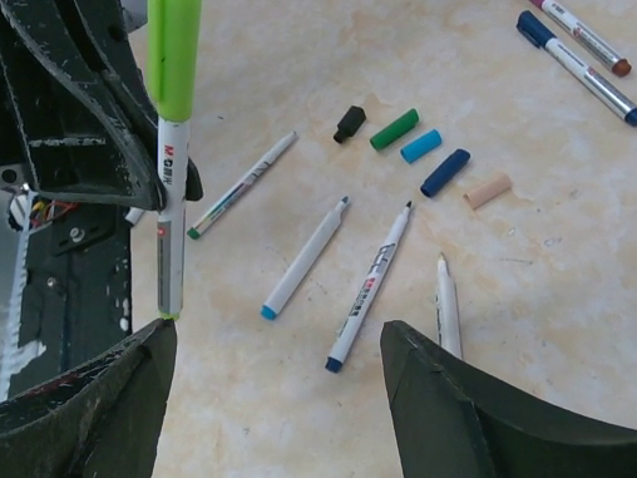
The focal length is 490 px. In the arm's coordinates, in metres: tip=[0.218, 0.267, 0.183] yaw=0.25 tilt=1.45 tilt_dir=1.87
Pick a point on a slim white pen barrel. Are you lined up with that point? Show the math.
Slim white pen barrel: at (173, 134)
Going straight down, the gripper lands at: (380, 447)
Error right in the image ≈ -0.024 m
Error up in the image ≈ 0.057 m
Image right, in the arm's axes = (cos(yaw), sin(yaw)) = (cos(0.25), sin(0.25)) = (0.969, 0.247)
Image up, in the arm's axes = (-sin(yaw), cos(yaw)) = (-0.247, 0.969)
Move = error right · image right + error up · image up = -0.024 · (0.969, 0.247) + 0.057 · (-0.247, 0.969) = (-0.037, 0.049) m
New position = tip + move = (0.218, 0.267) + (-0.037, 0.049) = (0.181, 0.316) m
Length of the move = √((-0.037)² + 0.049²) = 0.061 m
Lined up (within 0.02 m)? 0.061 ≥ 0.02, so no
